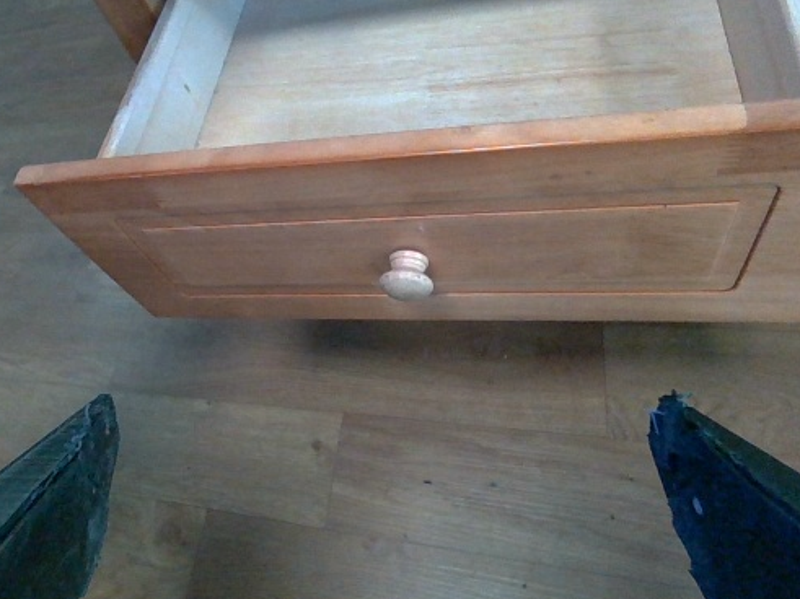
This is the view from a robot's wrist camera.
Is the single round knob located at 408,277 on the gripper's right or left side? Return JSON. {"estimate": "right"}
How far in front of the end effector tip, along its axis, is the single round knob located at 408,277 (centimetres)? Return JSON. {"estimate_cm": 18.6}
